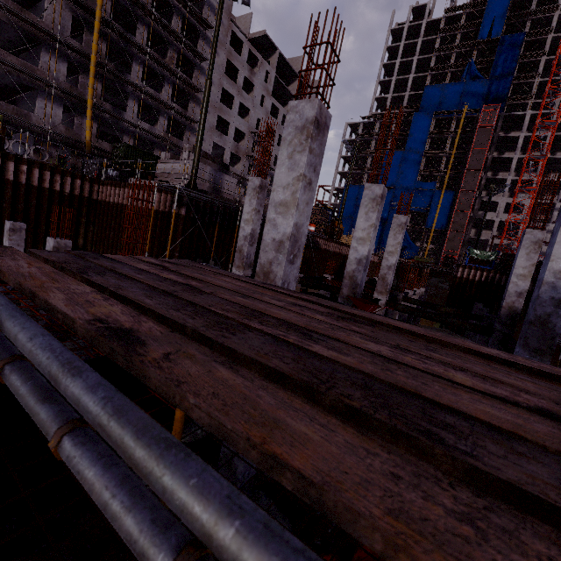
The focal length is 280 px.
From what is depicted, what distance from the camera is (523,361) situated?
118cm

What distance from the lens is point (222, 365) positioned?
63 centimetres

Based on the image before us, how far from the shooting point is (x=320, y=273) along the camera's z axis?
2969cm

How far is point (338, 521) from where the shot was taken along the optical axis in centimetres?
35

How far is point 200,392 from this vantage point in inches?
20.1

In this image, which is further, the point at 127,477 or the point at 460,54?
the point at 460,54

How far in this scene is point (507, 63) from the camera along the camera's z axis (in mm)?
55781

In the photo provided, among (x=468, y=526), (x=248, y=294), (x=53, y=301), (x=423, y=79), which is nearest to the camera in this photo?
(x=468, y=526)

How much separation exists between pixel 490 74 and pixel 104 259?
82.3m

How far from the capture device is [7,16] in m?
23.3

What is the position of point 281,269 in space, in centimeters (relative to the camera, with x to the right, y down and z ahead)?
(2, -20, 511)

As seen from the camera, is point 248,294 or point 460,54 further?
point 460,54

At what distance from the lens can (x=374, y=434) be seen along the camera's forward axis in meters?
0.52

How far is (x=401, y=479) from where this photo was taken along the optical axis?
0.40m

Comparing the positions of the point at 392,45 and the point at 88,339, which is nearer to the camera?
the point at 88,339

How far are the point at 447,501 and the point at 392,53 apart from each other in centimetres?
9628

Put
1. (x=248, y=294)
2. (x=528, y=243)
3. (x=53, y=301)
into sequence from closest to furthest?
(x=53, y=301) < (x=248, y=294) < (x=528, y=243)

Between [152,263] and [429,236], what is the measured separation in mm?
65961

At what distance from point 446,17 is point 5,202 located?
296 ft

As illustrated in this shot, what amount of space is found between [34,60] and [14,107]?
22.1 feet

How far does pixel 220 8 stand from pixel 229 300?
18.9 m

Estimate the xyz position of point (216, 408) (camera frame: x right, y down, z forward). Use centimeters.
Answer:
(-11, 22, 47)

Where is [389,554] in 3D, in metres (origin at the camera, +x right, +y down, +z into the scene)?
(0.12, 0.31, 0.32)
